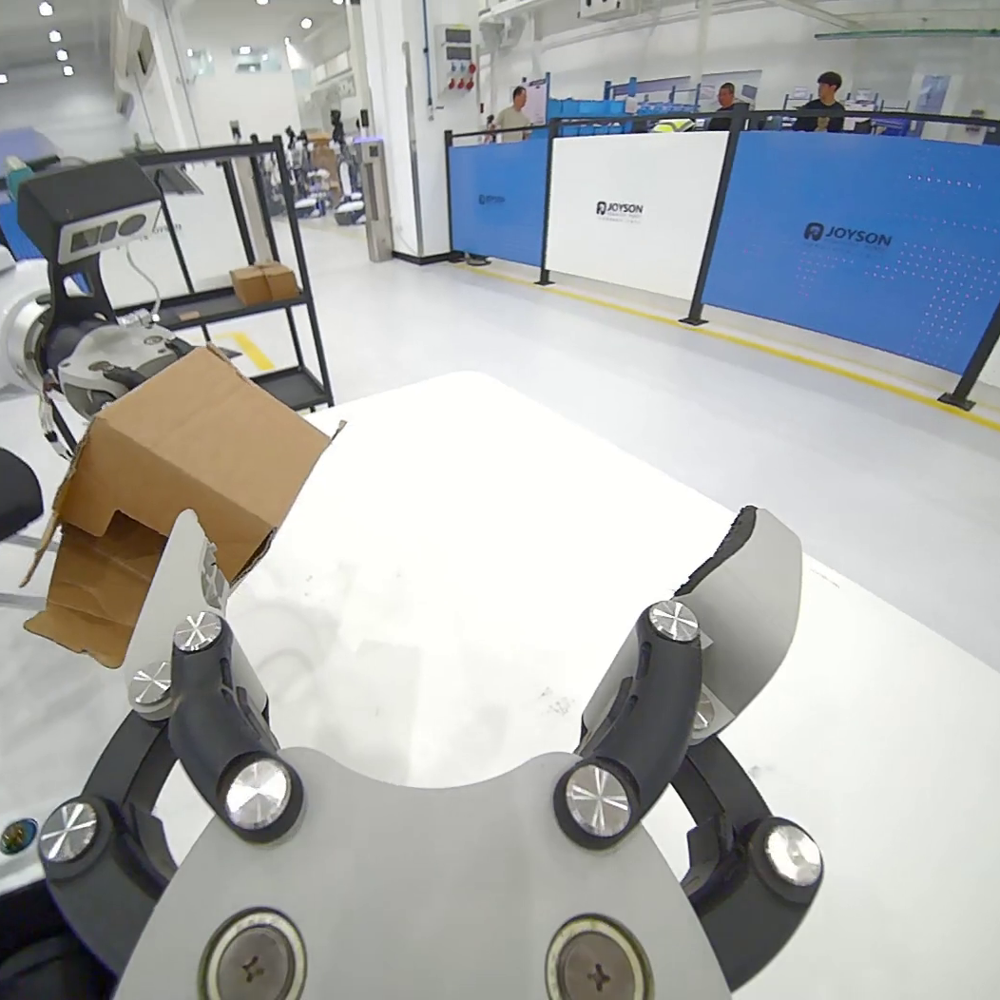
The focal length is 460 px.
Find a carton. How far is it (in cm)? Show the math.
Position in the image: (197, 436)
Opposite edges: (75, 651), (245, 378)
Span in the image = √((245 − 75)² + (651 − 378)²) = 322 px
True span ≈ 15.4 cm
Depth = focal length × true span / span in the image = 460 × 15.4 / 322 = 22.0 cm
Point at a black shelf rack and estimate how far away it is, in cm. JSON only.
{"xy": [298, 388], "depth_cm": 167.4}
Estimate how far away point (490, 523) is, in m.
0.52
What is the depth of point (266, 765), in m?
0.06
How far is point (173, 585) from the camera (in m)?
0.10
